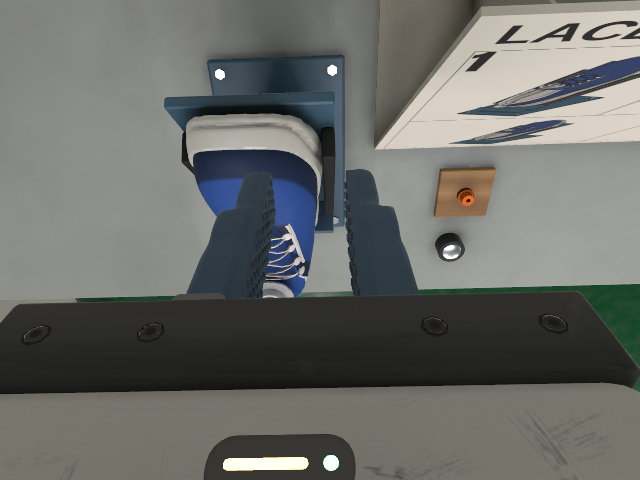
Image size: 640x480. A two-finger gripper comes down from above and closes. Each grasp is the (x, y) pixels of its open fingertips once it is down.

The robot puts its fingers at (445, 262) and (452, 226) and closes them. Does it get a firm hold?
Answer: Yes

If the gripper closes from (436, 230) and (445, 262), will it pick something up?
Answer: Yes

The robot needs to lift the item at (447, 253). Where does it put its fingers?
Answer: [[427, 253], [469, 236]]

